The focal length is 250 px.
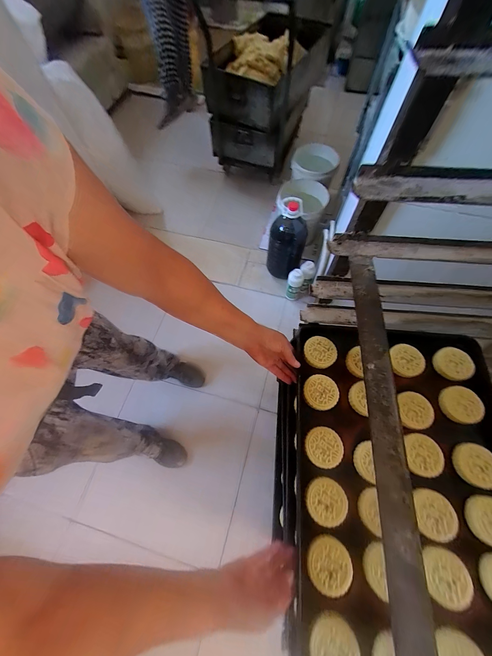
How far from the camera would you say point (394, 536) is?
0.698 feet

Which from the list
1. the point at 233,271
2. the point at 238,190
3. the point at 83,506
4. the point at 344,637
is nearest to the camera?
the point at 344,637

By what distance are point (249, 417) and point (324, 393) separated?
68.4 cm

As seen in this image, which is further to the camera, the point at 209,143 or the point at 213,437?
the point at 209,143

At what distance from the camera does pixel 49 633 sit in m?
0.220

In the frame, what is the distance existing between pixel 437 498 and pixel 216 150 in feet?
6.208

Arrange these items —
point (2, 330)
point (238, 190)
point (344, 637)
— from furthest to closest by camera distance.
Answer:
point (238, 190)
point (344, 637)
point (2, 330)

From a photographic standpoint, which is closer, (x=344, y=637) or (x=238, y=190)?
(x=344, y=637)

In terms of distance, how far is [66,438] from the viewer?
54.0cm

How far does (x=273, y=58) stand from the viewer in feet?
4.301

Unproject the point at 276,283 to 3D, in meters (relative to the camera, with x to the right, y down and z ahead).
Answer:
(0.171, -0.245, 1.405)

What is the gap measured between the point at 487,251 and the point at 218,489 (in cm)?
107.6

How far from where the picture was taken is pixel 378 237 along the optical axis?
0.342 metres

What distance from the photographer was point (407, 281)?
0.425 metres

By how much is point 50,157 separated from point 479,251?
48.0 centimetres

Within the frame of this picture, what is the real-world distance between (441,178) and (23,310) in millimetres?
437

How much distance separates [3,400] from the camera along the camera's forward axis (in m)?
0.254

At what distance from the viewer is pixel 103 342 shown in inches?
25.66

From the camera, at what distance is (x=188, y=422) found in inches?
44.63

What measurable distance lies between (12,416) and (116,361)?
47.0 centimetres

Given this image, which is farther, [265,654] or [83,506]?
[265,654]

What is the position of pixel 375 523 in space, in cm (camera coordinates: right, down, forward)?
(21.8, 33.0, 42.5)

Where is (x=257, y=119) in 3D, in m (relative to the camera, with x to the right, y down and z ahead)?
(0.061, -1.101, 1.334)
